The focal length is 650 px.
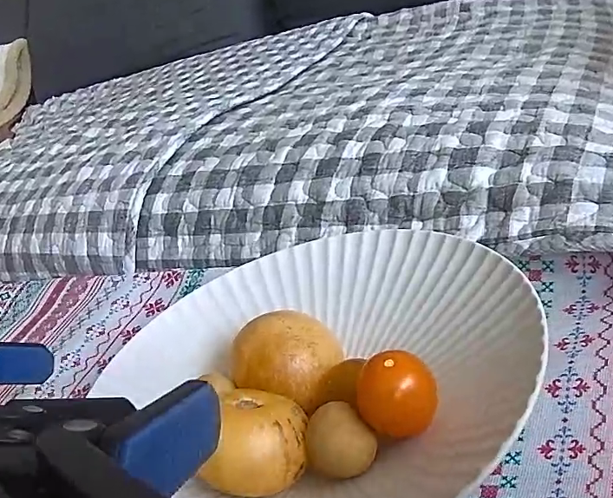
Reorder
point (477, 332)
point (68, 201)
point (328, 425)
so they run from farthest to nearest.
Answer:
point (68, 201)
point (477, 332)
point (328, 425)

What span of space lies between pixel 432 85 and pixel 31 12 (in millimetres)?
1059

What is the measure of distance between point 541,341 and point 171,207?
317mm

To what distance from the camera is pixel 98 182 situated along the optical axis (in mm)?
524

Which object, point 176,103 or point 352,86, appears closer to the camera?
point 352,86

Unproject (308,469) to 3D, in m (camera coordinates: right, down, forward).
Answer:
(-0.001, 0.090, 0.255)

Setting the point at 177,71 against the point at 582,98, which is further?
the point at 177,71

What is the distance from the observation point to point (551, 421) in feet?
0.780

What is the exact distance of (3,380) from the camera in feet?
0.817

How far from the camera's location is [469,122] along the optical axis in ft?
1.282

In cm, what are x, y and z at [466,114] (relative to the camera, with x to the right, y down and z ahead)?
(10.2, -8.8, 40.3)

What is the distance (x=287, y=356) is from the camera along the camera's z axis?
10.67 inches

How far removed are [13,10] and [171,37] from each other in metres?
0.506

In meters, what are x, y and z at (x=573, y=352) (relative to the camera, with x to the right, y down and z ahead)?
(0.115, 0.046, 0.261)

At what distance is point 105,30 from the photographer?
1.085m

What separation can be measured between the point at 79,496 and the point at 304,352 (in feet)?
0.668

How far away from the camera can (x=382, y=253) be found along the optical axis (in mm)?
333

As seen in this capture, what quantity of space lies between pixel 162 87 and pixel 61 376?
1.698ft

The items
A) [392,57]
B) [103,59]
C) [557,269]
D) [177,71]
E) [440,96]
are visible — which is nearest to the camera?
[557,269]

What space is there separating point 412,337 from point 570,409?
3.17 inches

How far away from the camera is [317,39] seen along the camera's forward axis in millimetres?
782

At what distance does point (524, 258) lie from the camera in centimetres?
33.4

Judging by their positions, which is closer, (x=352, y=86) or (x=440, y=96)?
(x=440, y=96)
